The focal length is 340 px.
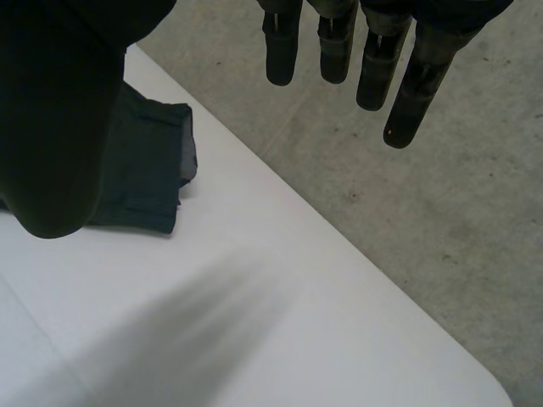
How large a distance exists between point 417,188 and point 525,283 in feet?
0.768

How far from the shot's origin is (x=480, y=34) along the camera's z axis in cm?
52.4

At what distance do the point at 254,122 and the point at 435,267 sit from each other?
0.468 meters

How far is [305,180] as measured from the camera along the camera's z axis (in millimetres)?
706

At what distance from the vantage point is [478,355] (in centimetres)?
61.3

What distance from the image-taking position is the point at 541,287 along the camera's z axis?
549mm

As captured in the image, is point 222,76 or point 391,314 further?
point 222,76

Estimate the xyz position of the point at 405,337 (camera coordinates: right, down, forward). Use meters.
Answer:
(0.225, 0.227, 0.548)

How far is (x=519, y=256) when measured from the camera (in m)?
0.555

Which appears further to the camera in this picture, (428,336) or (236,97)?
(236,97)

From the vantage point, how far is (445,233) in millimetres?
601

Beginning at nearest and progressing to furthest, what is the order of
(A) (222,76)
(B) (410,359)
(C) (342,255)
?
1. (B) (410,359)
2. (C) (342,255)
3. (A) (222,76)

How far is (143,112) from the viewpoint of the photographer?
17.15 inches

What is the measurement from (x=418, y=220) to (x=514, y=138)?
199 millimetres

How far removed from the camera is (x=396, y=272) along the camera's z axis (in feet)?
2.146

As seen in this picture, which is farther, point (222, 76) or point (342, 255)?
point (222, 76)

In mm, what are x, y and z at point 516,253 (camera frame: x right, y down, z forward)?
(416, 88, 556)

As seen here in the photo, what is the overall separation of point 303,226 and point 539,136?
400 mm

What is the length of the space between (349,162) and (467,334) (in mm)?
389

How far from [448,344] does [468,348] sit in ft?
0.182

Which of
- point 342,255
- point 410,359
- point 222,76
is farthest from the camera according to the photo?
point 222,76

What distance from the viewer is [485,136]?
0.546 m

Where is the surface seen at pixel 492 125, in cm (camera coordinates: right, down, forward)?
(36.5, -12.3, 53.9)
